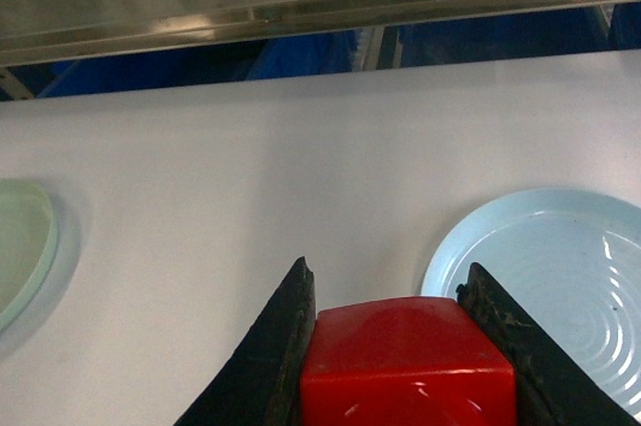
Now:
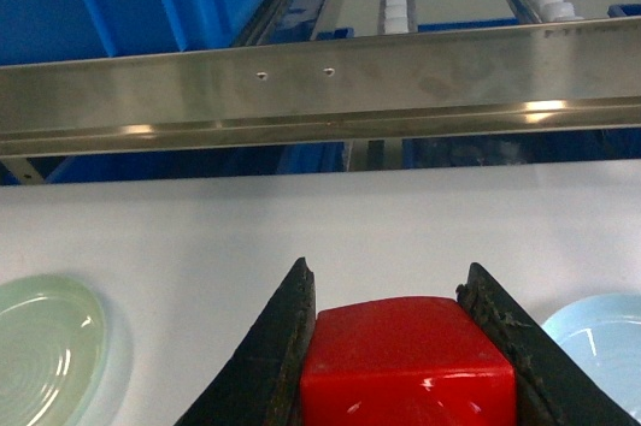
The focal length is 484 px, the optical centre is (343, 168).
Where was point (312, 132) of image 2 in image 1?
[246, 30]
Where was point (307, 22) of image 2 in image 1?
out of view
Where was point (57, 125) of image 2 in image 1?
[3, 33]
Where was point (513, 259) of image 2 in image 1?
[455, 157]
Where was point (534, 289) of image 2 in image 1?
[469, 188]
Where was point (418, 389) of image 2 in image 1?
moved
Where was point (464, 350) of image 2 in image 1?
on the gripper
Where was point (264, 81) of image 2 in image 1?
out of view
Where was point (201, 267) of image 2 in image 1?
[150, 171]
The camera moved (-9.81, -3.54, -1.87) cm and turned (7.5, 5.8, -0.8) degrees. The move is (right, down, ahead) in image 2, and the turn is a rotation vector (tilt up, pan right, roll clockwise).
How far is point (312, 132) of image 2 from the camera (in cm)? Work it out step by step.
Same point in image 1: (246, 30)
Lens distortion: small
With the camera's turn undone = (246, 30) rotated by (-7.5, -5.8, 0.8) degrees = (199, 92)
Shift in x = 199 - 312 = -113 px
Pixels from centre = 199 - 343 = -144 px
Depth = (focal length * move right - pixels from centre * move ahead) / shift = (484 * (-9.81) - (-144) * (-1.87)) / (-113) = (-4748.04 - 269.28) / (-113) = -5017.32 / (-113) = 44.4 cm
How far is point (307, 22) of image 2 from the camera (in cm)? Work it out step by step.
Same point in image 1: out of view, so can't triangulate
Depth: about 41.9 cm
